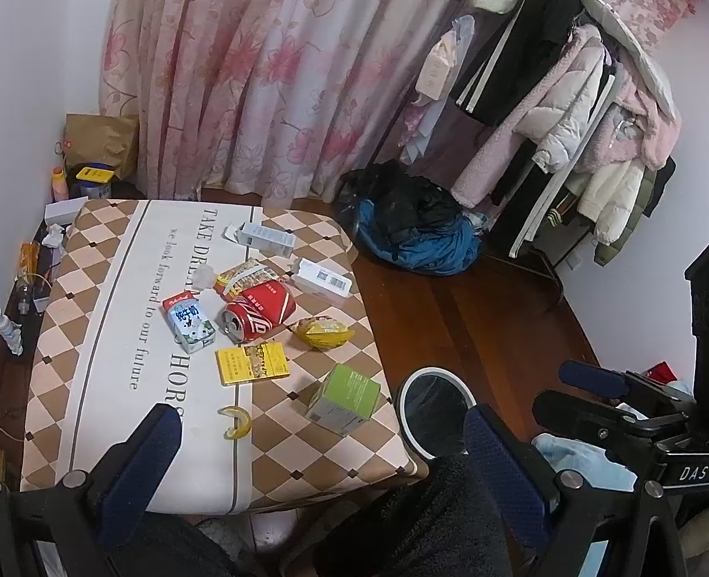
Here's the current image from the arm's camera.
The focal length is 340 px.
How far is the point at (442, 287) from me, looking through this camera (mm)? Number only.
1550
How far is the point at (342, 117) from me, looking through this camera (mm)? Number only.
1268
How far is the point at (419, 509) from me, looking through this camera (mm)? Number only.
472
